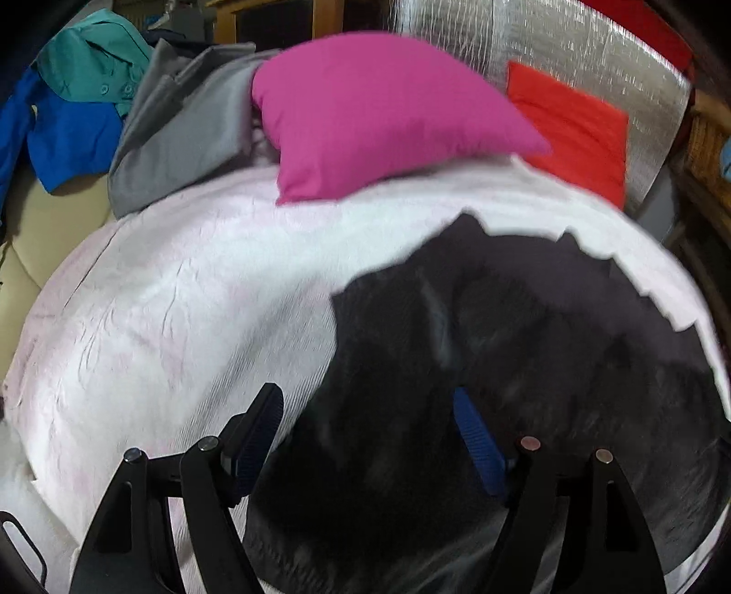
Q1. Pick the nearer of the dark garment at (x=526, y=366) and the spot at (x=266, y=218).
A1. dark garment at (x=526, y=366)

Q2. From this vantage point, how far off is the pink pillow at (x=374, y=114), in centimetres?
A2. 25.8

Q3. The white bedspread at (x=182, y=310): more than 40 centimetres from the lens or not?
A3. nope

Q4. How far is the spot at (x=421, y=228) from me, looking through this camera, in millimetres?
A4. 281

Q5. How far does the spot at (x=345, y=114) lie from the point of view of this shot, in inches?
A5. 10.2

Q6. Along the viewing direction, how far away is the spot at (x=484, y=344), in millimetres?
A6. 153

